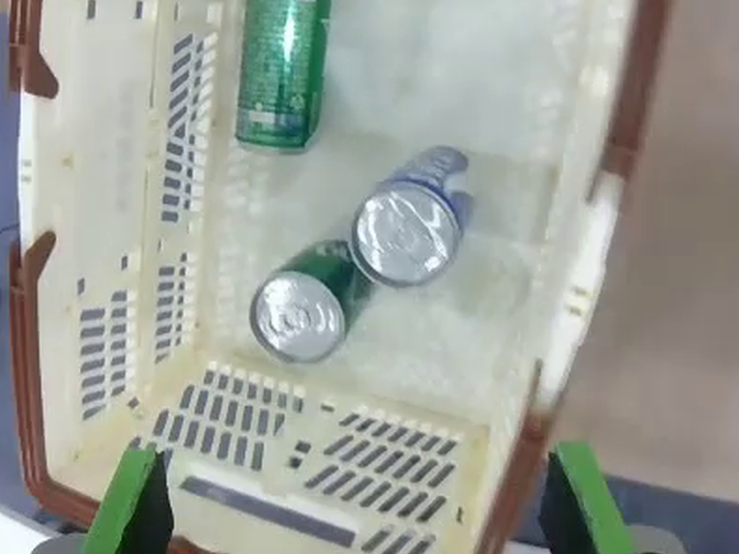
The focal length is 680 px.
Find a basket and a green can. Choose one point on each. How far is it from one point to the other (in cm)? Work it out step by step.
Basket: at (131, 145), depth ≈ 36.3 cm
Green can: at (281, 40), depth ≈ 37.6 cm
Difference across the image ≈ 10.4 cm
Depth difference = 37.6 − 36.3 = 1.3 cm
Straight-line distance = √(difference across the image² + depth difference²) = √(10.4² + 1.3²) = 10.5 cm
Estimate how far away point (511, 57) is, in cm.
38.3
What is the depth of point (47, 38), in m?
0.270
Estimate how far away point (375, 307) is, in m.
0.465
